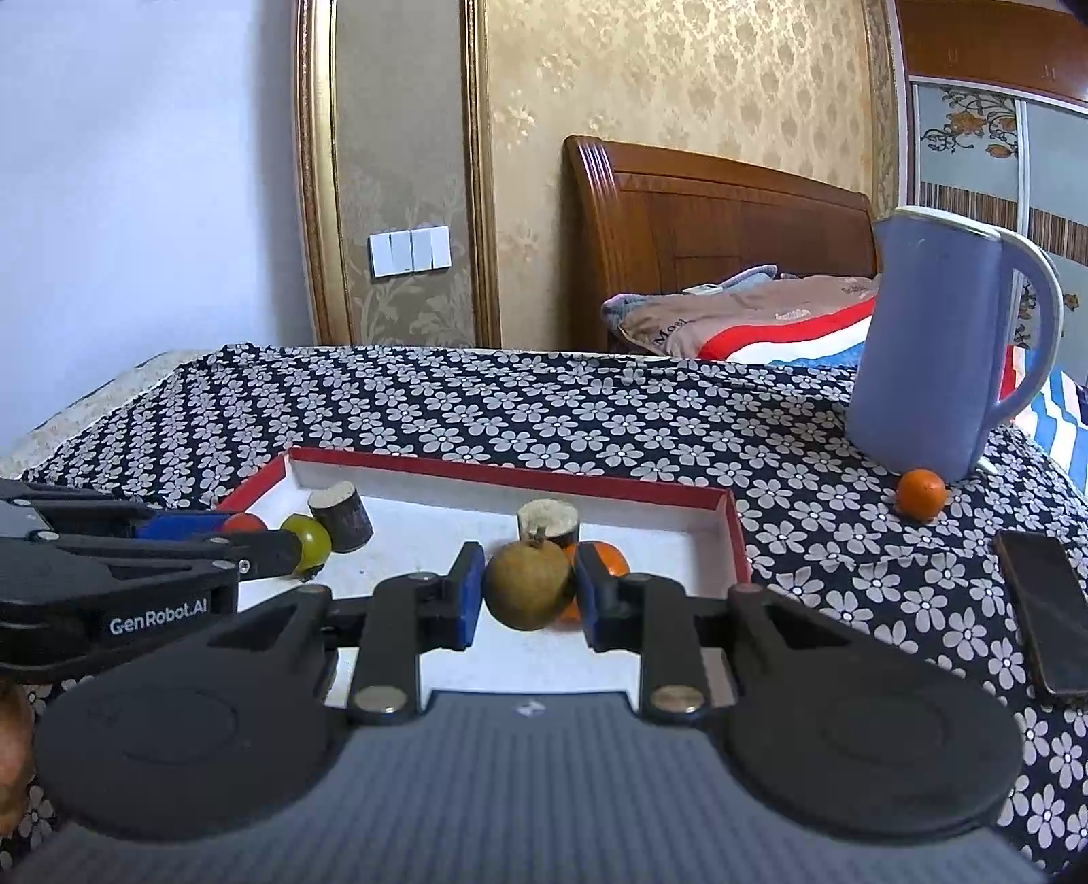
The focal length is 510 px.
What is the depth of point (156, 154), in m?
0.70
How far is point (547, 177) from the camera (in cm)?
113.2
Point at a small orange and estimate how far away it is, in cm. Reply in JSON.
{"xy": [919, 492], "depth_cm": 29.7}
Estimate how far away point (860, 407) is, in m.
0.41
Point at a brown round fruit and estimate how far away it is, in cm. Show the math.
Location: (527, 578)
Edge pixels: (528, 540), (528, 630)
Apparent size = 630 − 540 = 90 px
Real size ≈ 2.4 cm
Depth = focal length × real size ÷ apparent size = 510 × 2.4 ÷ 90 = 13.6 cm
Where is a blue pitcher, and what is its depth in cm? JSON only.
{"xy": [923, 403], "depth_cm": 34.1}
